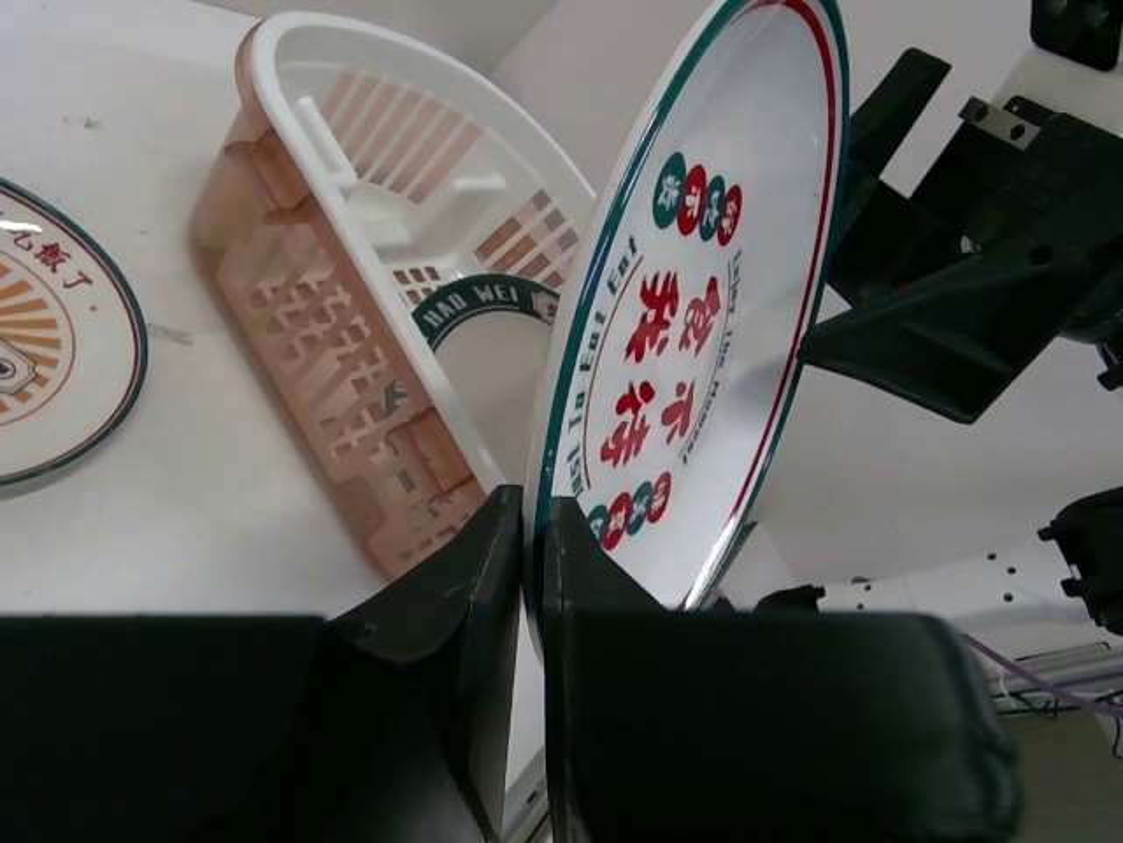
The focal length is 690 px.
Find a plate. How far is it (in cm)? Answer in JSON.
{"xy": [72, 324], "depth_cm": 40.2}
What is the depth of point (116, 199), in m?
0.466
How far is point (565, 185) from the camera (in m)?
0.629
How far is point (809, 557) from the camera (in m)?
0.927
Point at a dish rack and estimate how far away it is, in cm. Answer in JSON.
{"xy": [379, 176], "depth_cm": 61.5}
